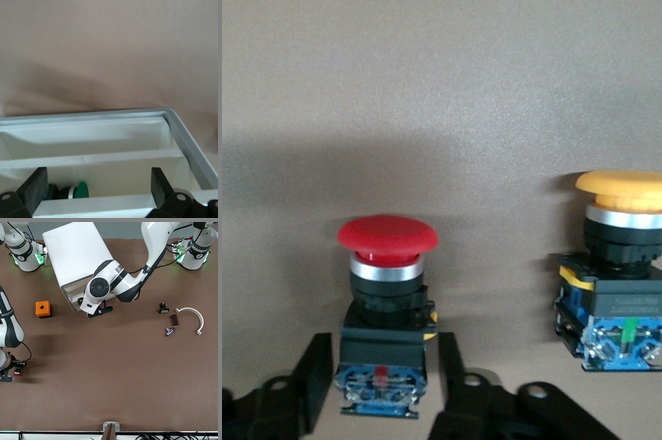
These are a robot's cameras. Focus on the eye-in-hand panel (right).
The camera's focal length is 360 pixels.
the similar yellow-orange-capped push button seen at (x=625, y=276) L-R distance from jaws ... 9 centimetres right
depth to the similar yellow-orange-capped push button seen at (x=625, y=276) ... 13 centimetres
